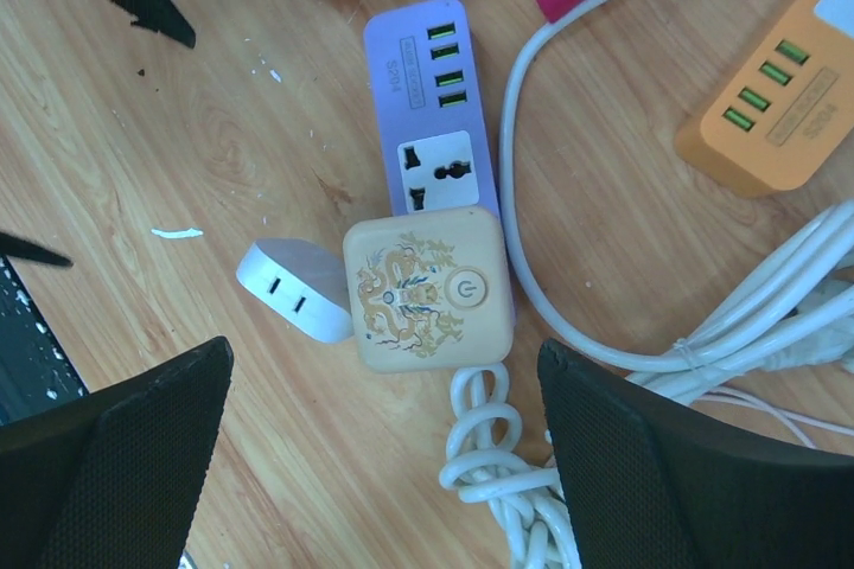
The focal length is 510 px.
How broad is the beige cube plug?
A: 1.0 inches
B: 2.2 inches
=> B
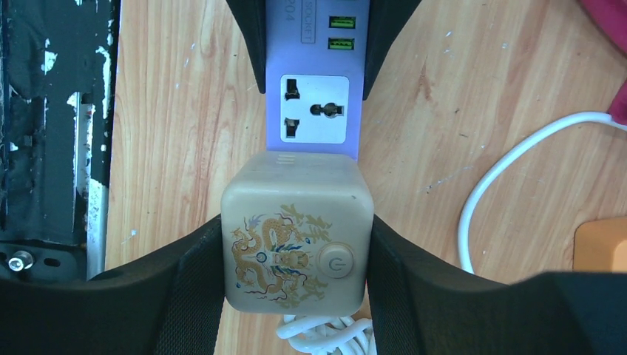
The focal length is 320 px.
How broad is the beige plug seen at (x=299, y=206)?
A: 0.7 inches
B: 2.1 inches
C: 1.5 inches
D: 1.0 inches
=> B
